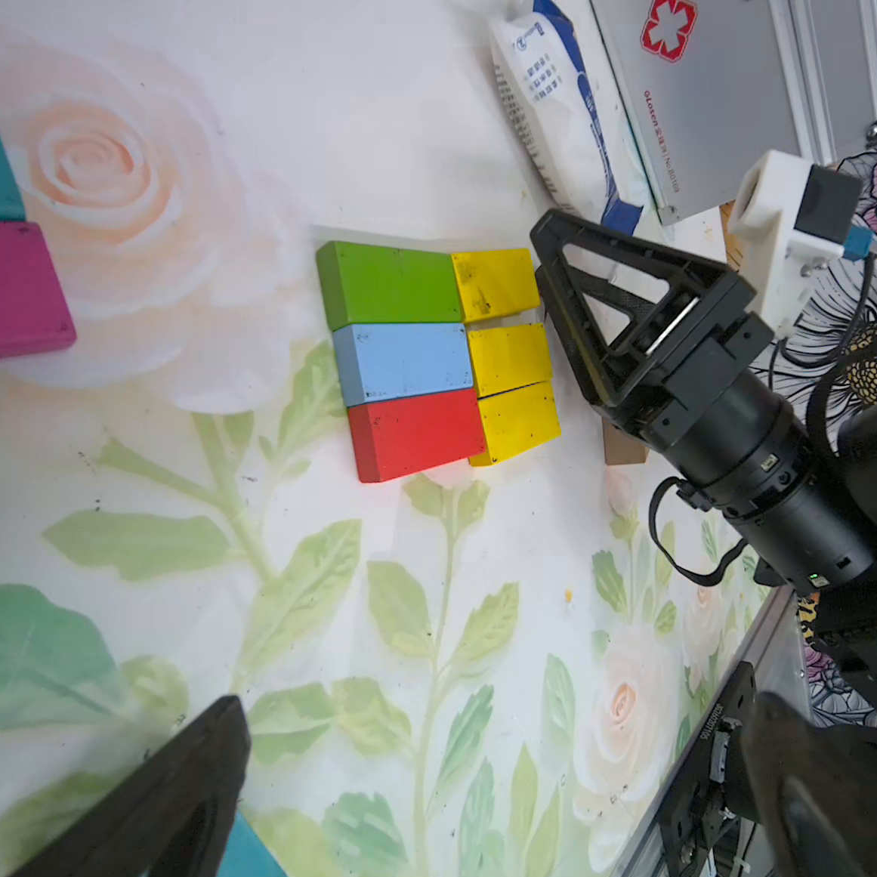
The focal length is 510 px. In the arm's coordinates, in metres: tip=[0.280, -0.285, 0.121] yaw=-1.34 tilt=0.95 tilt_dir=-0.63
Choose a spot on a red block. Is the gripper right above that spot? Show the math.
Red block: at (415, 432)
Spot straight below the gripper: (257, 618)
Offset right in the picture ≈ 0.056 m
Offset up in the picture ≈ 0.063 m
Picture right, in the arm's axes = (cos(yaw), sin(yaw)) = (cos(-1.34), sin(-1.34)) = (0.229, -0.973)
Picture up, in the arm's axes = (-sin(yaw), cos(yaw)) = (0.973, 0.229)
Move = offset right * picture right + offset up * picture up = 0.056 * (0.229, -0.973) + 0.063 * (0.973, 0.229) = (0.074, -0.040) m
New position = tip + move = (0.280, -0.285) + (0.074, -0.040) = (0.354, -0.325) m
Distance to move = sqrt(0.074^2 + (-0.040)^2) = 0.084 m
Lined up (within 0.02 m)? 0.084 >= 0.02, so no
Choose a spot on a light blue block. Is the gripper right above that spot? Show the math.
Light blue block: at (395, 360)
Spot straight below the gripper: (257, 618)
Offset right in the picture ≈ 0.046 m
Offset up in the picture ≈ 0.090 m
Picture right, in the arm's axes = (cos(yaw), sin(yaw)) = (cos(-1.34), sin(-1.34)) = (0.229, -0.973)
Picture up, in the arm's axes = (-sin(yaw), cos(yaw)) = (0.973, 0.229)
Move = offset right * picture right + offset up * picture up = 0.046 * (0.229, -0.973) + 0.090 * (0.973, 0.229) = (0.098, -0.024) m
New position = tip + move = (0.280, -0.285) + (0.098, -0.024) = (0.378, -0.309) m
Distance to move = sqrt(0.098^2 + (-0.024)^2) = 0.101 m
Lined up (within 0.02 m)? 0.101 >= 0.02, so no
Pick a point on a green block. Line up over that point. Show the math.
Green block: at (385, 285)
Spot straight below the gripper: (257, 618)
Offset right in the picture ≈ 0.041 m
Offset up in the picture ≈ 0.119 m
Picture right, in the arm's axes = (cos(yaw), sin(yaw)) = (cos(-1.34), sin(-1.34)) = (0.229, -0.973)
Picture up, in the arm's axes = (-sin(yaw), cos(yaw)) = (0.973, 0.229)
Move = offset right * picture right + offset up * picture up = 0.041 * (0.229, -0.973) + 0.119 * (0.973, 0.229) = (0.125, -0.013) m
New position = tip + move = (0.280, -0.285) + (0.125, -0.013) = (0.405, -0.298) m
Distance to move = sqrt(0.125^2 + (-0.013)^2) = 0.126 m
Already lined up (within 0.02 m)? 0.126 >= 0.02, so no
